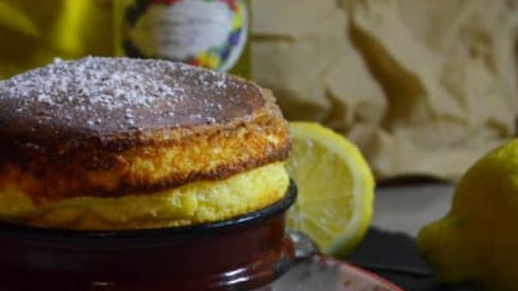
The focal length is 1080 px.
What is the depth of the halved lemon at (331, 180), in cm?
41.9
